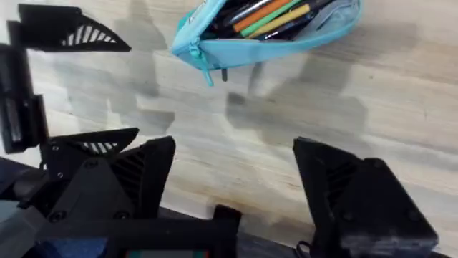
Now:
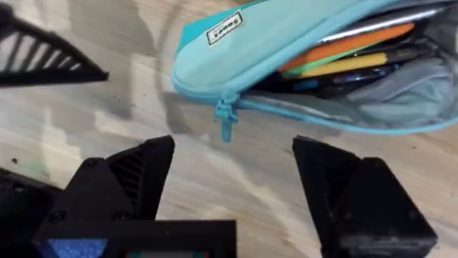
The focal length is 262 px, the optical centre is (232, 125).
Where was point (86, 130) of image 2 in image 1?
[132, 110]
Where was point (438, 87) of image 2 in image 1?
[342, 12]
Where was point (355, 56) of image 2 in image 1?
[289, 11]
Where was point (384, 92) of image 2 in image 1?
[314, 25]
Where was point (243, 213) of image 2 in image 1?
[249, 161]
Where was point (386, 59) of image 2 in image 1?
[309, 7]
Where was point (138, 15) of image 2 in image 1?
[154, 24]
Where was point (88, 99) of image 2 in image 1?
[131, 87]
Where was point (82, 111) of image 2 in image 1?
[128, 96]
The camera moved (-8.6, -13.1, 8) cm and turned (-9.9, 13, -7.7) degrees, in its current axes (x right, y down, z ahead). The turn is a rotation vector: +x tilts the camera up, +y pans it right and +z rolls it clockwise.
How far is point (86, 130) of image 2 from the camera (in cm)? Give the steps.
In image 1: (132, 110)
Lens distortion: small
Corrected for the turn = (132, 110) rotated by (9.9, -13, 7.7) degrees = (58, 39)
Parallax in y = 39 - 130 = -91 px
Pixels from centre = 39 - 125 = -86 px
Depth = (focal length * move down - pixels from centre * move ahead) / parallax = (262 * (-13.1) - (-86) * 8) / (-91) = (-3432.2 - (-688)) / (-91) = -2744.2 / (-91) = 30.2 cm
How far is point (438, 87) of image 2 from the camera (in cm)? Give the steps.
In image 1: (342, 12)
Lens distortion: small
Corrected for the turn = (342, 12) rotated by (9.9, -13, 7.7) degrees = (300, -23)
Parallax in x = 300 - 438 = -138 px
Pixels from centre = 300 - 232 = 68 px
Depth = (focal length * move right - pixels from centre * move ahead) / parallax = (262 * (-8.6) - 68 * 8) / (-138) = (-2253.2 - 544) / (-138) = -2797.2 / (-138) = 20.3 cm
